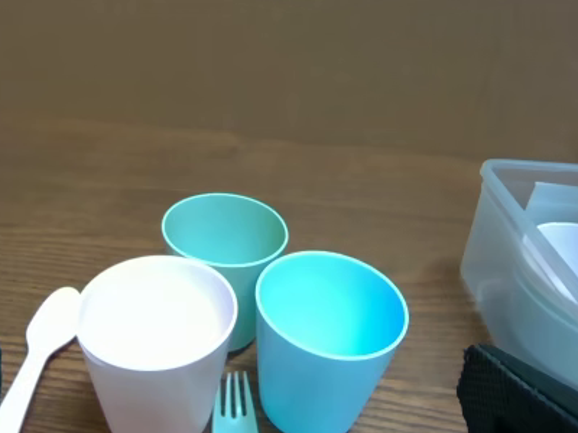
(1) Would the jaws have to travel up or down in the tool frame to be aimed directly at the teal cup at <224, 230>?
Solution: down
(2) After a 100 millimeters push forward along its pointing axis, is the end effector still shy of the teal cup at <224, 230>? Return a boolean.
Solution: True
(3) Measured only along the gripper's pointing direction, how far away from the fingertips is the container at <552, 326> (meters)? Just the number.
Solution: 0.124
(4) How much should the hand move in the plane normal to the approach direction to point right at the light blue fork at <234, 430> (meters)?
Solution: right 0.001, then down 0.156
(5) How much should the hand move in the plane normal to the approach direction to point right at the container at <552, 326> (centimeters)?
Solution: right 17.3, then down 10.3
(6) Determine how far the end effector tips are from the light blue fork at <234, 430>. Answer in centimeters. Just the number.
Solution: 18.6
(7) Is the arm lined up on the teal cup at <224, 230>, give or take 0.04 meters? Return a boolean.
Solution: False
